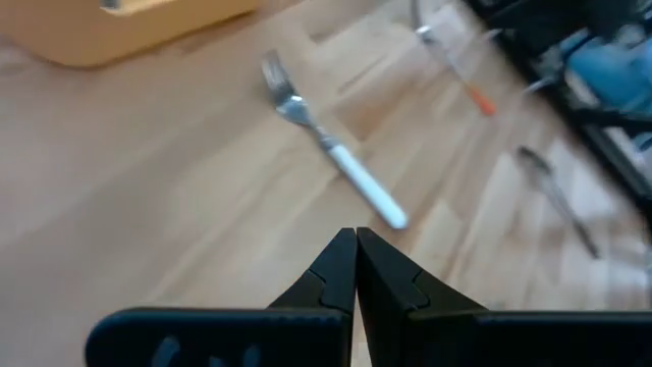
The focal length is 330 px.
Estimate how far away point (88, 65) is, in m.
0.19
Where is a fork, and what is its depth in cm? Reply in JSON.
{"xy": [290, 105], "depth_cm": 25.7}
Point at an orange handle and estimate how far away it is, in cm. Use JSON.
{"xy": [485, 105], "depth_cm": 41.9}
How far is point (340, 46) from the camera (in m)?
0.32
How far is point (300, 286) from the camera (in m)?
0.07
